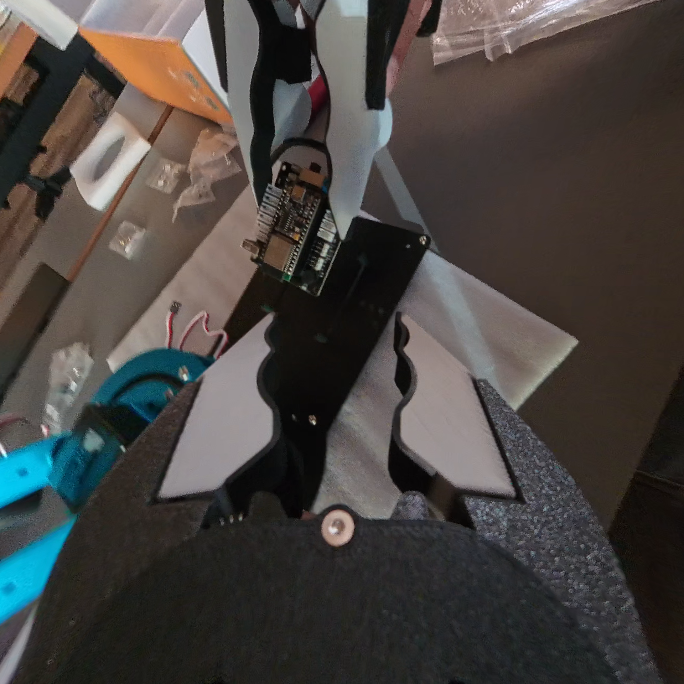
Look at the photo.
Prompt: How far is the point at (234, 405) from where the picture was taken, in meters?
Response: It's 0.081 meters away.

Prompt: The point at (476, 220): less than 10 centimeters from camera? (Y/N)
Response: N

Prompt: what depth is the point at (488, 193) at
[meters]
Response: Depth: 0.206 meters.

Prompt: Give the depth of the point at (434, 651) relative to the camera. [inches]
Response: Maybe 1.5 inches.

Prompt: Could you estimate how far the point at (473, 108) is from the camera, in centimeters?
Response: The camera is 22.6 centimeters from the point at (473, 108).

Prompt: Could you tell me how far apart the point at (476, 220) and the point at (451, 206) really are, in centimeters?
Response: About 2.2 centimeters apart.

